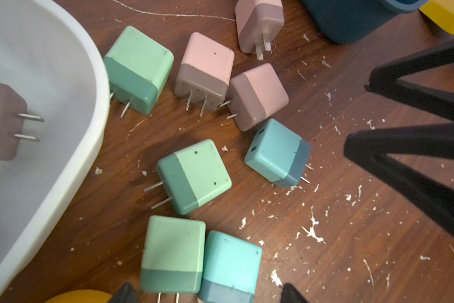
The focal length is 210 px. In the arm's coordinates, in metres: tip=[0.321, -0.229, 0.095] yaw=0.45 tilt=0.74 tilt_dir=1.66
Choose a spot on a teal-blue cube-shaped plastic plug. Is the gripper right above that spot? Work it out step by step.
Teal-blue cube-shaped plastic plug: pixel (230, 266)
Spot straight below the gripper: (182, 264)
Offset right in the image ≈ 0.035 m
Offset up in the image ≈ -0.003 m
Image right, in the arm's axes = (cos(yaw), sin(yaw)) = (cos(0.45), sin(0.45)) = (0.900, 0.435)
Image up, in the arm's axes = (-sin(yaw), cos(yaw)) = (-0.435, 0.900)
Move = offset right × image right + offset up × image up = 0.035 × (0.900, 0.435) + (-0.003) × (-0.435, 0.900) = (0.033, 0.013) m
Target = tip + move = (0.321, -0.229) + (0.033, 0.013) = (0.354, -0.216) m
Length of the move = √(0.033² + 0.013²) = 0.035 m
Lined up (within 0.02 m)? 0.035 ≥ 0.02, so no
